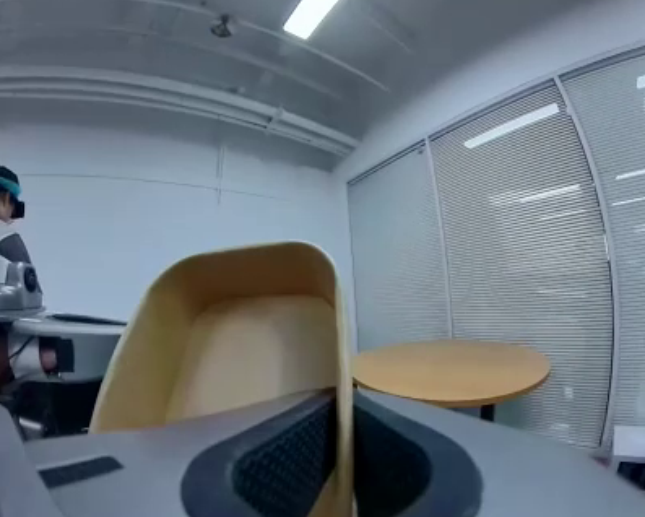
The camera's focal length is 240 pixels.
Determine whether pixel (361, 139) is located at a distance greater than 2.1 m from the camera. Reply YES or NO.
YES

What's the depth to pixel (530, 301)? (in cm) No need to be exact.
121 cm

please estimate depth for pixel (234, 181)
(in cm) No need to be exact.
242 cm

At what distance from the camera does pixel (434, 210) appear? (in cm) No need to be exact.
185 cm

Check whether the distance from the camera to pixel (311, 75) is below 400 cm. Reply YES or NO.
YES

